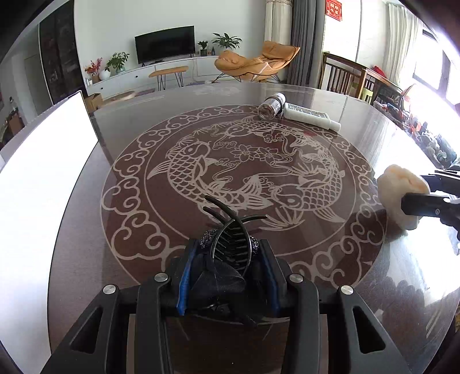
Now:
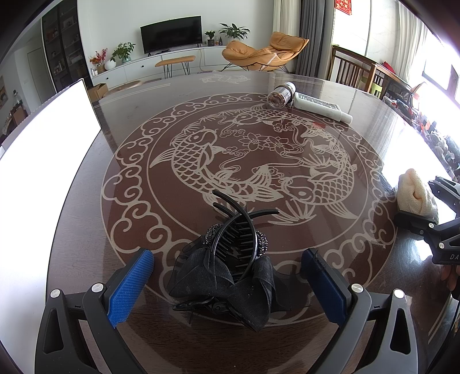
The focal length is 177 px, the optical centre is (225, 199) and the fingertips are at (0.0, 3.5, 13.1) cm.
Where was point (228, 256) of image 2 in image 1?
[225, 260]
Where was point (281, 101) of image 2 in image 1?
[271, 113]
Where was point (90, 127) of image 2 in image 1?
[88, 140]
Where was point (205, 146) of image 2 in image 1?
[198, 158]
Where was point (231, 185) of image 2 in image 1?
[223, 195]
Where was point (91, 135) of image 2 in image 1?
[89, 146]
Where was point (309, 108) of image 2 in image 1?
[298, 118]
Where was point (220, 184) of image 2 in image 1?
[214, 194]
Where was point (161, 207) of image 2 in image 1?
[159, 216]
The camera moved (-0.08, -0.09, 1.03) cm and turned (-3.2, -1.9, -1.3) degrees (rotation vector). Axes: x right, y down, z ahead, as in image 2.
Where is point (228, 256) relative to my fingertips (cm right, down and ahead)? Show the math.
Match in image 1: (225, 260)
Lens distortion: small
Without the rotation = (225, 260) rotated by (3.2, 1.9, 1.3) degrees = (230, 249)
Disparity in y = 249 − 256 = -7 px, too small to triangulate
Estimated depth ≈ 9.8 cm
Right of the camera ≈ 0.2 cm
Down from the camera ≈ 3.3 cm
Offset = (right, down, depth) − fingertips = (0.2, 3.3, 9.8) − (0.0, 3.5, 13.1) = (0.2, -0.2, -3.3) cm
Between the fingers? maybe
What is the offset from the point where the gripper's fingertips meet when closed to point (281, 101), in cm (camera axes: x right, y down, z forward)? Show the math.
Match in image 1: (271, 113)
Lens distortion: too large to triangulate
Estimated depth ≈ 21.7 cm
Right of the camera ≈ 8.1 cm
Down from the camera ≈ -14.0 cm
Offset = (right, down, depth) − fingertips = (8.1, -14.0, 21.7) − (0.0, 3.5, 13.1) = (8.1, -17.5, 8.6) cm
Between the fingers? no
